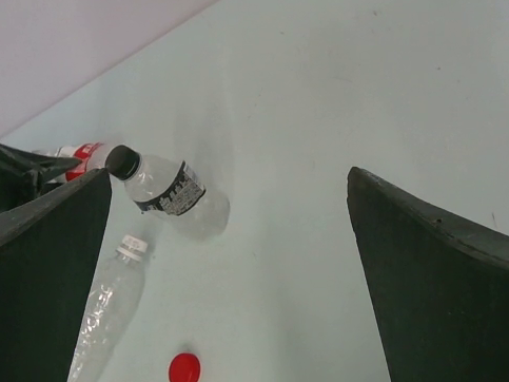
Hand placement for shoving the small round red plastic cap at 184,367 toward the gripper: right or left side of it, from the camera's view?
Left
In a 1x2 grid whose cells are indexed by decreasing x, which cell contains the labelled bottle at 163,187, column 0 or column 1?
Column 1
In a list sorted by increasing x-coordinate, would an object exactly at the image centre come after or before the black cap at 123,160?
After
